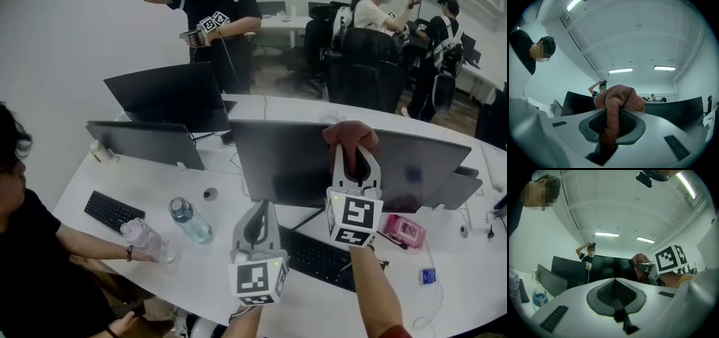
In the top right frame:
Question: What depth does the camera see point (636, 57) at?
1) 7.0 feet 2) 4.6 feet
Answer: 1)

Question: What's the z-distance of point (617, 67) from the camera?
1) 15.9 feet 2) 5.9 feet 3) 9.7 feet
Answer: 3)

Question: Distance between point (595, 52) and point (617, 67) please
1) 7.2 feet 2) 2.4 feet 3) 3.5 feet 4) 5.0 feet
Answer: 4)

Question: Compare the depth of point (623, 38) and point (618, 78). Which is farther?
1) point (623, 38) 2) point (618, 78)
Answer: 2)

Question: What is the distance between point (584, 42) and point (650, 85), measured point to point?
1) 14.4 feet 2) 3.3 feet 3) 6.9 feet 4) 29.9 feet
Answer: 1)

